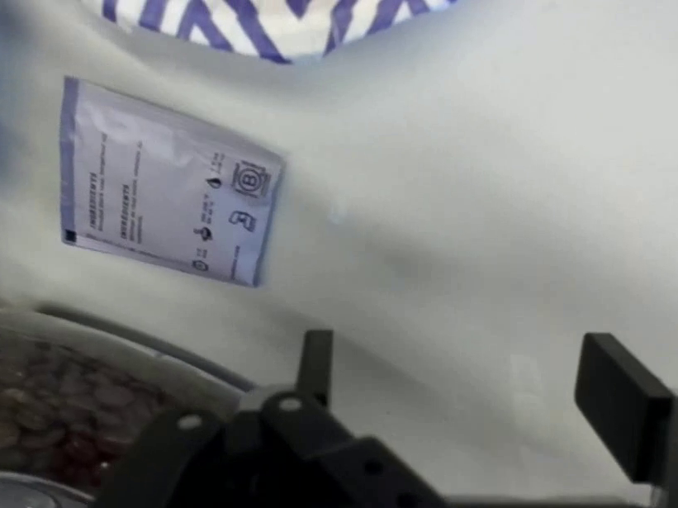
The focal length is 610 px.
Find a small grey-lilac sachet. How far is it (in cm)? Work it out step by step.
Pixel: (165, 186)
Endpoints: (60, 158), (274, 210)
Span in the image = √((274 - 60)² + (210 - 158)²) = 220 px
Real span ≈ 7.9 cm
Depth = focal length · real span / span in the image = 610 · 7.9 / 220 = 21.9 cm
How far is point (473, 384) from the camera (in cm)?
25.4
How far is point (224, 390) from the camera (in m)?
0.244
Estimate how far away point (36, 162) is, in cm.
22.2
